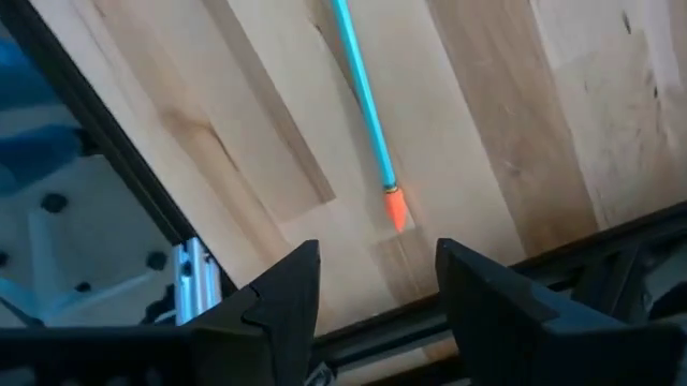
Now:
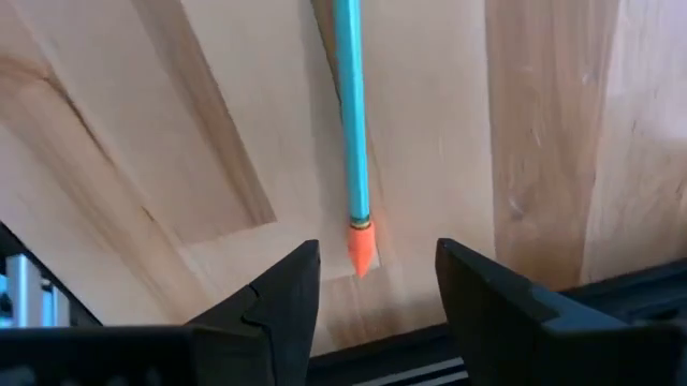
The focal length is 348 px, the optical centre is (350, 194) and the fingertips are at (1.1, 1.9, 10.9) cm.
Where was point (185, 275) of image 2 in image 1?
[283, 244]
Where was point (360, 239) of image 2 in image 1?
[393, 202]
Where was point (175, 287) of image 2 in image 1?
[277, 253]
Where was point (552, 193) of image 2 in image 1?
[537, 148]
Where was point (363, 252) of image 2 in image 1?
[397, 213]
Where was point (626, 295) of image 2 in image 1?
[644, 229]
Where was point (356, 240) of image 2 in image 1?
[391, 204]
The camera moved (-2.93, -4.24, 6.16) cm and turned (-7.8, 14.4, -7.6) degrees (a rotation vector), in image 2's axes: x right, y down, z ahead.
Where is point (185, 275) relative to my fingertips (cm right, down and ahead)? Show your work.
Match in image 1: (283, 244)
Lens distortion: small
Without the rotation = (283, 244) rotated by (7.8, -14.4, 7.6) degrees = (183, 182)
Parallax in y = 182 - 275 = -93 px
Pixels from centre = 182 - 194 = -12 px
Depth = (focal length * move down - pixels from centre * move ahead) / parallax = (348 * (-4.24) - (-12) * 6.16) / (-93) = (-1475.52 - (-73.92)) / (-93) = -1401.6 / (-93) = 15.1 cm
Right of the camera = (x - centre x) * depth / focal length = (185 - 350) * 15.1 / 348 = -7.2 cm
Down from the camera = (y - centre y) * depth / focal length = (275 - 194) * 15.1 / 348 = 3.5 cm
From the fingertips = (right, down, depth) - fingertips = (-7.2, 3.5, 15.1) - (1.1, 1.9, 10.9) = (-8.3, 1.6, 4.2) cm
Is that point where the fingertips would close? no
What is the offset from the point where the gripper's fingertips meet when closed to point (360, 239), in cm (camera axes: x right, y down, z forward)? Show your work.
Match in image 1: (393, 202)
Lens distortion: small
Without the rotation = (393, 202) rotated by (7.8, -14.4, 7.6) degrees = (307, 154)
Parallax in y = 154 - 239 = -85 px
Pixels from centre = 154 - 194 = -40 px
Depth = (focal length * move down - pixels from centre * move ahead) / parallax = (348 * (-4.24) - (-40) * 6.16) / (-85) = (-1475.52 - (-246.4)) / (-85) = -1229.12 / (-85) = 14.5 cm
Right of the camera = (x - centre x) * depth / focal length = (360 - 350) * 14.5 / 348 = 0.4 cm
Down from the camera = (y - centre y) * depth / focal length = (239 - 194) * 14.5 / 348 = 1.9 cm
From the fingertips = (right, down, depth) - fingertips = (0.4, 1.9, 14.5) - (1.1, 1.9, 10.9) = (-0.7, 0.0, 3.6) cm
Is that point where the fingertips would close? no
